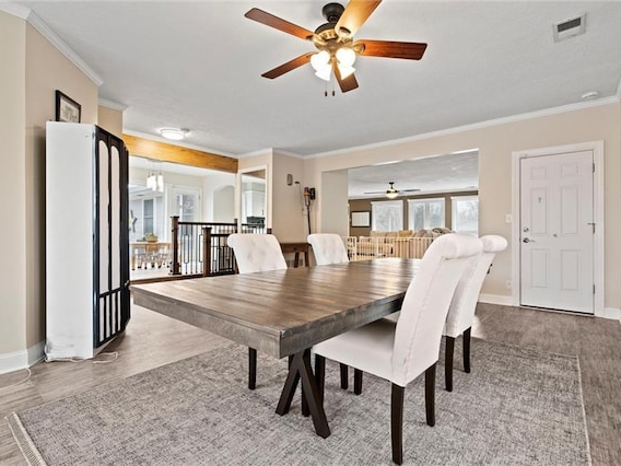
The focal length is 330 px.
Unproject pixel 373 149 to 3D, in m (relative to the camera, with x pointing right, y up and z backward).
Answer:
(1.12, 1.48, -5.81)

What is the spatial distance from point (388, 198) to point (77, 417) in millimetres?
11865

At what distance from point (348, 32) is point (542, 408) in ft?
7.93

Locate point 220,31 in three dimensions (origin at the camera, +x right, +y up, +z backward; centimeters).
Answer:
(-68, 154, -254)

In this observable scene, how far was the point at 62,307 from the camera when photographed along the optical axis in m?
2.50

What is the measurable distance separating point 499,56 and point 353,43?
1556mm

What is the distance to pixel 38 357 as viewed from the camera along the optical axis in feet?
8.18

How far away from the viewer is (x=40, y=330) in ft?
8.34

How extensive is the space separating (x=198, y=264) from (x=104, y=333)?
4594 mm

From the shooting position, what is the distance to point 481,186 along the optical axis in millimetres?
4548

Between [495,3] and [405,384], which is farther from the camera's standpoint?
[495,3]

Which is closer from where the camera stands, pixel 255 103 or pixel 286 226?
pixel 255 103

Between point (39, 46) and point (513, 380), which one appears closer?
point (513, 380)

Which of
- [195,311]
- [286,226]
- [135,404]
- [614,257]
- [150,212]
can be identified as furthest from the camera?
[150,212]

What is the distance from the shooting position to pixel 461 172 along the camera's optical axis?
781cm

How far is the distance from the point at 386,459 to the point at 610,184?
409cm

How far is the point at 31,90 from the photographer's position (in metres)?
2.46

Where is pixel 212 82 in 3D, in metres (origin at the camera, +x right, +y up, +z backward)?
(-1.00, 1.55, -3.42)

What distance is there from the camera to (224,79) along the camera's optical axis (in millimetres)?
3347

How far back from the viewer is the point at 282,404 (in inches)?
68.2

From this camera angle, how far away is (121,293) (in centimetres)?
306

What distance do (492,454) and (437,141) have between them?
4435mm

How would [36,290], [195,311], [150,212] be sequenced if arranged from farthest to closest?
[150,212]
[36,290]
[195,311]
